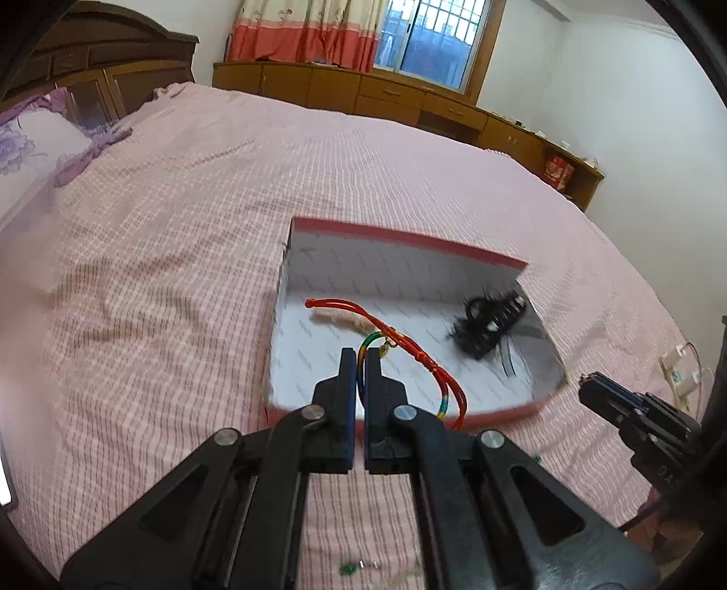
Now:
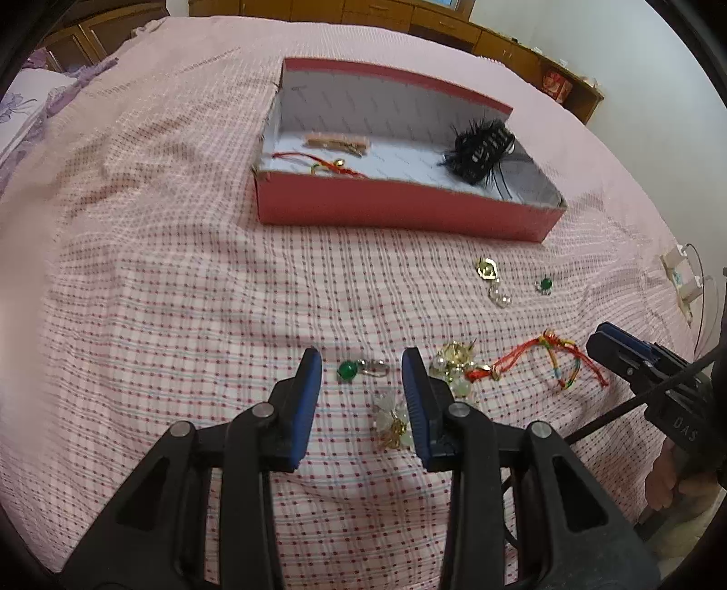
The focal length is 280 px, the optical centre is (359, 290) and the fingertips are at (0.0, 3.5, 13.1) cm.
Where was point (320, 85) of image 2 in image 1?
[331, 247]
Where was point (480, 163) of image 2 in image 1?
[488, 339]
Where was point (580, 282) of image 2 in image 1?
[570, 444]
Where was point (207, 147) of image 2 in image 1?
[212, 310]
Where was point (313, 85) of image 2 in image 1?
[323, 247]
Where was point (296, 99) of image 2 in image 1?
[304, 260]
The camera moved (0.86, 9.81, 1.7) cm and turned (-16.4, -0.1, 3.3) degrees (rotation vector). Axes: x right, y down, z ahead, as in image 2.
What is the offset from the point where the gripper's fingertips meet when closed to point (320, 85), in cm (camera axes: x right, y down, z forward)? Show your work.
Match in image 1: (331, 247)
Lens distortion: too large to triangulate
Depth by eye ≈ 22.9 cm
Right of the camera ≈ -4.0 cm
Down from the camera ≈ -21.1 cm
Offset = (right, down, depth) − fingertips = (-4.0, -21.1, 22.9) − (0.0, 3.5, 13.1) = (-4.0, -24.6, 9.8) cm
Between the fingers? no
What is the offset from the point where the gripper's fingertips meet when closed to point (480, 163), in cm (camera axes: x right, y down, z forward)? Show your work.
Match in image 1: (488, 339)
Lens distortion: too large to triangulate
Depth by eye ≈ 25.5 cm
Right of the camera ≈ 12.8 cm
Down from the camera ≈ -13.5 cm
Offset = (right, down, depth) − fingertips = (12.8, -13.5, 25.5) − (0.0, 3.5, 13.1) = (12.8, -17.0, 12.4) cm
Between the fingers? no
